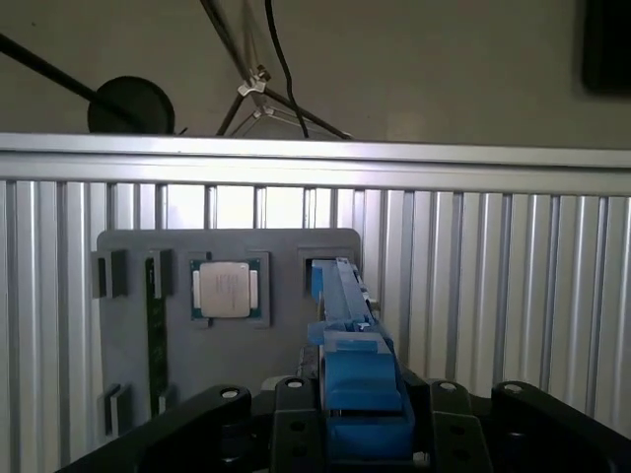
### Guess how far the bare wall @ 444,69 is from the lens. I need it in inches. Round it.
~44 inches

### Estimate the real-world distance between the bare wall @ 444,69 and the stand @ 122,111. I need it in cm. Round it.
~91 centimetres

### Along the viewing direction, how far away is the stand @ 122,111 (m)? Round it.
~1.06 metres

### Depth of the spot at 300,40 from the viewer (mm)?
~1116 millimetres

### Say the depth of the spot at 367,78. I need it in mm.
~1122 millimetres

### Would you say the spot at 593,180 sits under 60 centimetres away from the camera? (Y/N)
Y

